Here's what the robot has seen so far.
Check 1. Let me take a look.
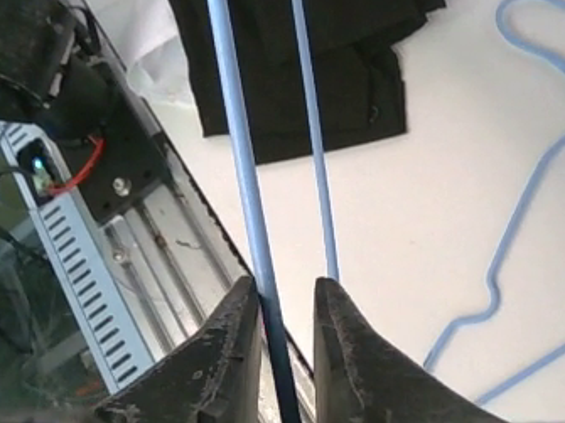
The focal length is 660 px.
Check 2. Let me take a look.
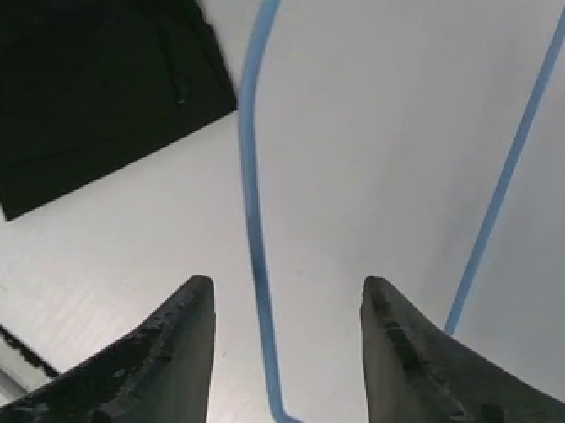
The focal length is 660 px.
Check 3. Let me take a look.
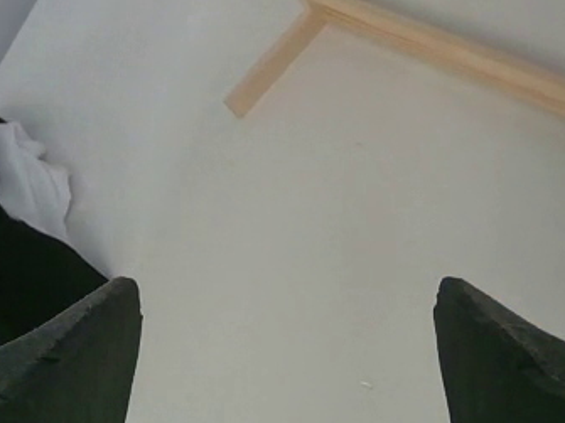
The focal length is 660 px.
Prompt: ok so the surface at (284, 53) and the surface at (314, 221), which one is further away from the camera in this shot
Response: the surface at (284, 53)

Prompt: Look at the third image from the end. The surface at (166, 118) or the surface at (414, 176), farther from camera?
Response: the surface at (166, 118)

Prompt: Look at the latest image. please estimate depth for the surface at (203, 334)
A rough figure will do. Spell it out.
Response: five hundred fifty millimetres

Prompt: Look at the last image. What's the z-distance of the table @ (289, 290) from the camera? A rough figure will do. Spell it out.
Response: five hundred thirty-three millimetres

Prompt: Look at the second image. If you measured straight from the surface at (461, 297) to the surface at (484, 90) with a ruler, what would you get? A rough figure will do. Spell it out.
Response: ninety-one millimetres

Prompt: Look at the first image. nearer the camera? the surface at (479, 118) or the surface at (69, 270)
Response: the surface at (479, 118)

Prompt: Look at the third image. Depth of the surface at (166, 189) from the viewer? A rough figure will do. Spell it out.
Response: six hundred fifty-three millimetres

